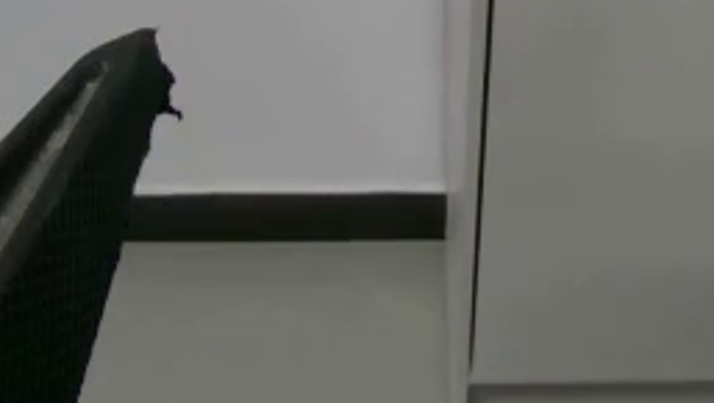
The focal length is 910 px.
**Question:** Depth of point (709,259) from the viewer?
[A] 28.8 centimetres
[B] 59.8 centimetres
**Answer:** B

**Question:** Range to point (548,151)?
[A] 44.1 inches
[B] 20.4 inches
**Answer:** B

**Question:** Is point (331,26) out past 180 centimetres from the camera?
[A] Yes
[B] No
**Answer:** B

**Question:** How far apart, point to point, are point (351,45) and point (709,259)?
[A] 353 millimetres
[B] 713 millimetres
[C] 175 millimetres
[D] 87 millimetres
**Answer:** A

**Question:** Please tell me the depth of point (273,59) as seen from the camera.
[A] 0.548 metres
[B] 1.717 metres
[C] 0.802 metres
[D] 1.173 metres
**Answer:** C

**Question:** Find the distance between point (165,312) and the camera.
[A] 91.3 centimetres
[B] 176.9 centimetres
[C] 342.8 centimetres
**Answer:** A

